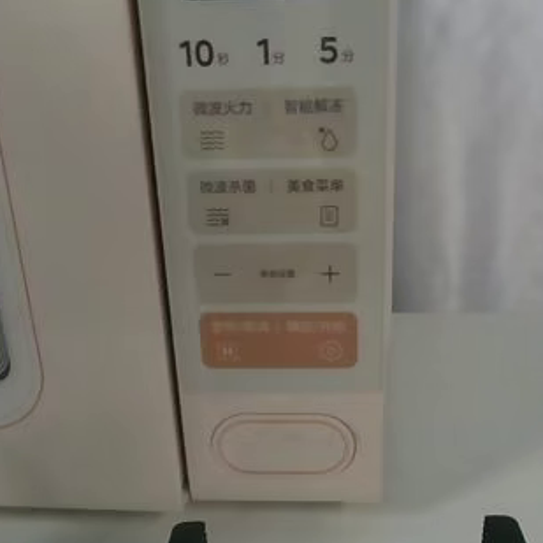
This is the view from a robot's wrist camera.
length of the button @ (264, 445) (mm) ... 56
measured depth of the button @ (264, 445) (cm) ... 28
